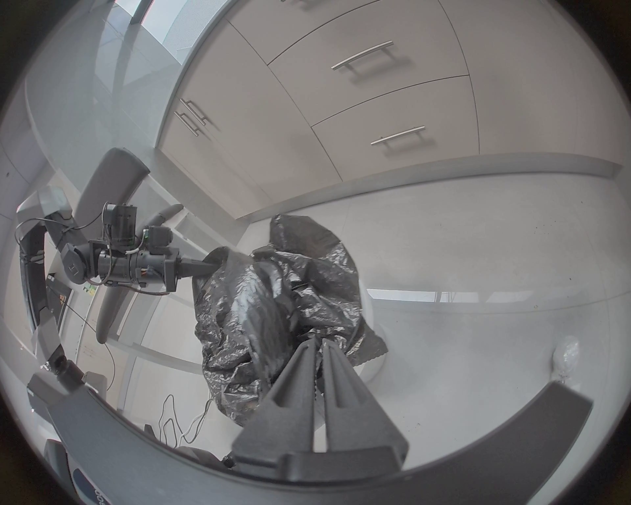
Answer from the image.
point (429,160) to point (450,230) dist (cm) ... 21.8
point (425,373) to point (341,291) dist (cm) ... 31.2
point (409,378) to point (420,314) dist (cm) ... 13.7
